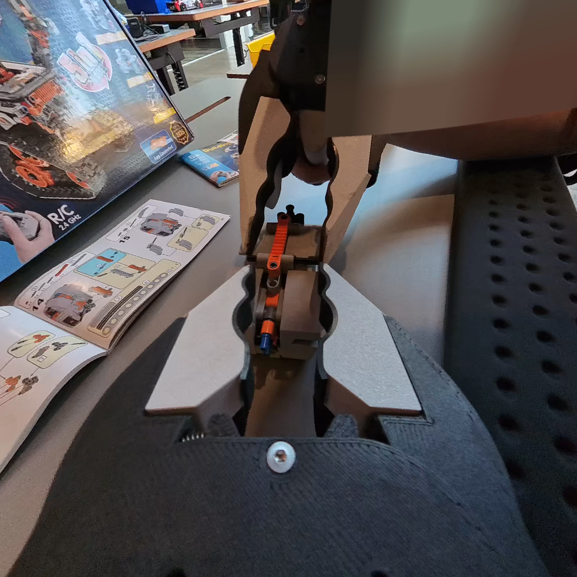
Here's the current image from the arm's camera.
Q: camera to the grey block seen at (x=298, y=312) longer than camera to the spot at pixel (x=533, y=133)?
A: no
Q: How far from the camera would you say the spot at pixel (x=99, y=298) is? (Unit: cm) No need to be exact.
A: approx. 21 cm
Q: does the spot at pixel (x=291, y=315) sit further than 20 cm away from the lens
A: no
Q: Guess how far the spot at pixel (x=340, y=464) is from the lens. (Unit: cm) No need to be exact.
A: approx. 5 cm
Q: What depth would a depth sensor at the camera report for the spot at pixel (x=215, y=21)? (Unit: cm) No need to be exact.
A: approx. 202 cm
